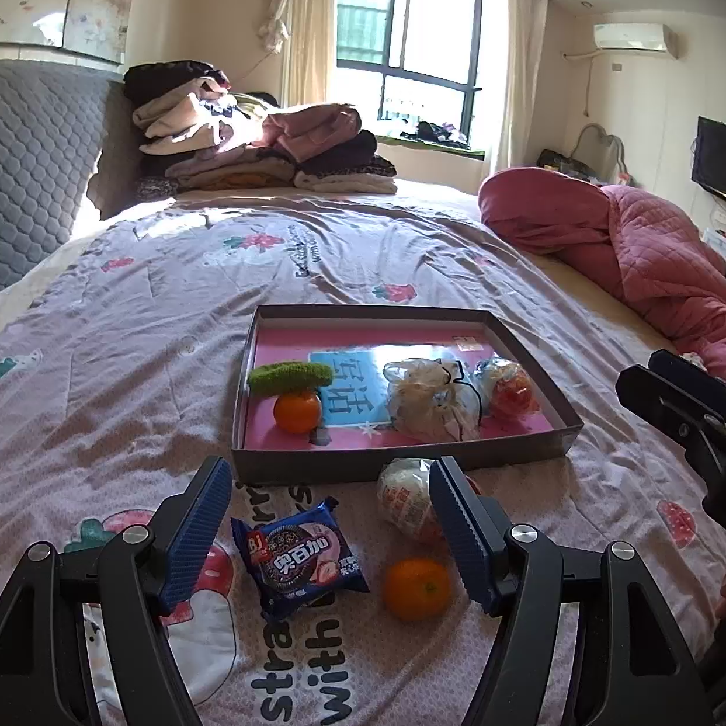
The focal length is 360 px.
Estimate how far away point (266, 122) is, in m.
1.099
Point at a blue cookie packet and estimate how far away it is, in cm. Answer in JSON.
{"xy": [298, 558], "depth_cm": 18.5}
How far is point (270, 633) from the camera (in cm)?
16.5
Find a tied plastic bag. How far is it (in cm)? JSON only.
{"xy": [434, 405], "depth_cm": 28.9}
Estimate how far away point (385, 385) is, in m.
0.352
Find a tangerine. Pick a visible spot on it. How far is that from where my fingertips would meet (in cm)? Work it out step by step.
Where the fingertips would meet: at (333, 461), depth ≈ 13.1 cm
Tangerine: at (298, 410), depth ≈ 28.2 cm
Ahead = object depth − fingertip depth = 28.2 − 13.1 = 15.1 cm
Right of the fingertips ≈ -2.7 cm
Down from the fingertips ≈ -0.1 cm
Distance = √(ahead² + right² + down²) = √(15.1² + (-2.7)² + (-0.1)²) = 15.3 cm
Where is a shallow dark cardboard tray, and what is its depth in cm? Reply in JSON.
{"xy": [256, 466], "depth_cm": 24.4}
